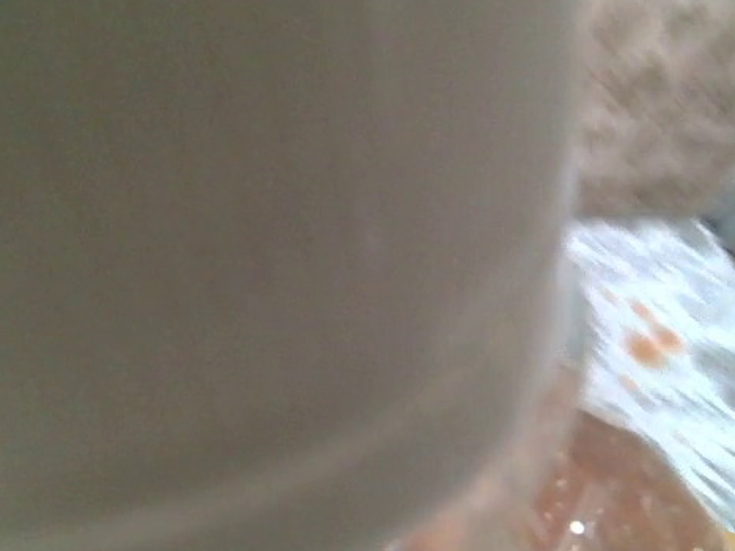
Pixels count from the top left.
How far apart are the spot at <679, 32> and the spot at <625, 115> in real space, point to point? Somewhere around 9.4 cm.
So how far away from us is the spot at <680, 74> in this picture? That's 63.1 cm.
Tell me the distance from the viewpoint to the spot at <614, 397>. Maybe 58.5 cm.
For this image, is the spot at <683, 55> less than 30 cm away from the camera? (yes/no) no
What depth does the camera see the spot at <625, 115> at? I'd say 65.9 cm.
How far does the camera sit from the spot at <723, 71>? 64.3 cm, roughly.
